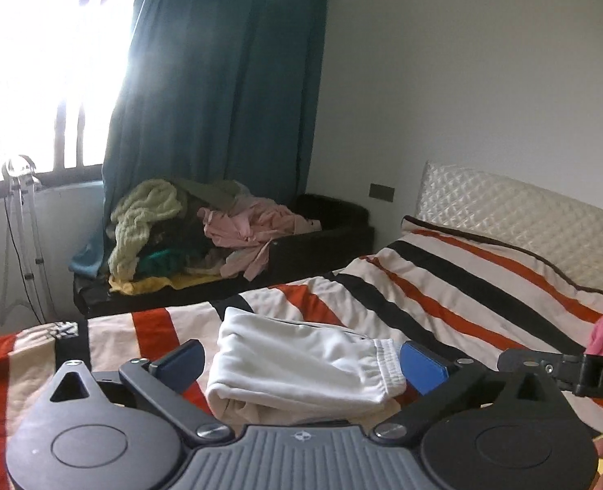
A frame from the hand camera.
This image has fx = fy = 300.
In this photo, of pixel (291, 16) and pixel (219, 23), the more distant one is pixel (291, 16).
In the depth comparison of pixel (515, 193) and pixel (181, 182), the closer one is pixel (515, 193).
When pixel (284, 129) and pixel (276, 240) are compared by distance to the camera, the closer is pixel (276, 240).
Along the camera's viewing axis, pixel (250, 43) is 1.72 m out.
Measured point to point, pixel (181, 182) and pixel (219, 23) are 1.09 m apart.
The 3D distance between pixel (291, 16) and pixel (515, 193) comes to 1.96 m.
